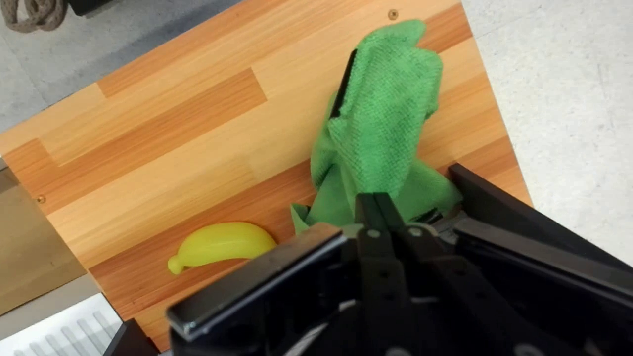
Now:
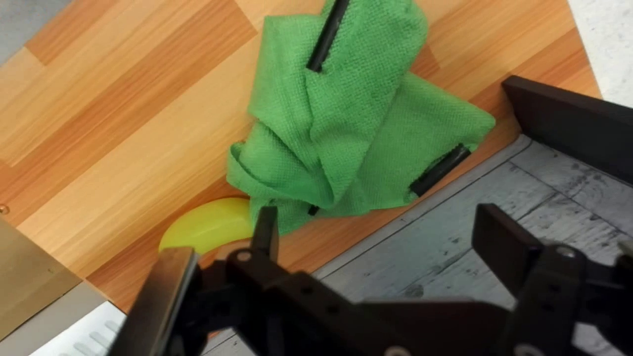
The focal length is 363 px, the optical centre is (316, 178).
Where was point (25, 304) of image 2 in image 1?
[22, 290]
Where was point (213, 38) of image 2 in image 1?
[234, 98]
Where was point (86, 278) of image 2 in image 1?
[89, 269]
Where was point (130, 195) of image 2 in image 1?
[143, 205]
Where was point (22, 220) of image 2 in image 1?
[53, 211]
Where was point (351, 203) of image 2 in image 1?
hidden
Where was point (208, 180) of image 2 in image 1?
[208, 204]
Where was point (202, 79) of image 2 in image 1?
[220, 126]
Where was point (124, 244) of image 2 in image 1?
[128, 245]
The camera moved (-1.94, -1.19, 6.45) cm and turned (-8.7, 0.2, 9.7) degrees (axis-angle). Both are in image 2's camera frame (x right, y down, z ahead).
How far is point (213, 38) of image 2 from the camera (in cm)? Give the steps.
In image 1: (234, 98)
Lens distortion: small
With the camera's turn undone = (234, 98) rotated by (8.7, -0.2, -9.7) degrees = (211, 54)
Parallax in y = 54 − 38 = 16 px
Pixels from centre = 54 − 178 = -124 px
Depth = (focal length × move down − pixels from centre × move ahead) / parallax = (363 × (-1.19) − (-124) × 6.45) / 16 = (-431.97 − (-799.8)) / 16 = 367.83 / 16 = 23.0 cm
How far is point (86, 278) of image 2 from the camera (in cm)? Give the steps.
In image 1: (89, 269)
Lens distortion: small
With the camera's turn undone = (89, 269) rotated by (8.7, -0.2, -9.7) degrees = (108, 248)
Parallax in y = 248 − 278 = -30 px
Pixels from centre = 248 − 178 = 70 px
Depth = (focal length × move down − pixels from centre × move ahead) / parallax = (363 × (-1.19) − 70 × 6.45) / (-30) = (-431.97 − 451.5) / (-30) = -883.47 / (-30) = 29.4 cm
